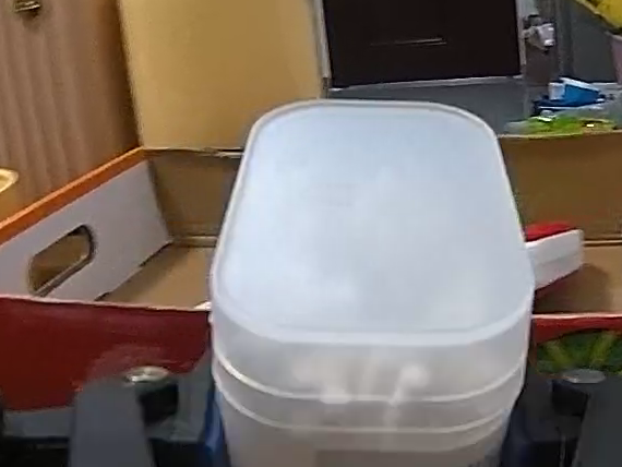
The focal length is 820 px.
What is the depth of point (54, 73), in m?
0.547
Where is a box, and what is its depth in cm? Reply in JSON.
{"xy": [80, 255], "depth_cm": 45.4}
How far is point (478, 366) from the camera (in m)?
0.089
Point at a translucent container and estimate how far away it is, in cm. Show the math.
Location: (371, 275)
Edge pixels: (212, 331), (528, 331)
Size in pixels = 528 - 212 = 316 px
Physical size ≈ 3.7 cm
Distance from the camera = focal length · physical size / size in pixels = 820 · 3.7 / 316 = 9.6 cm
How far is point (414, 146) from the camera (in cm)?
11.4
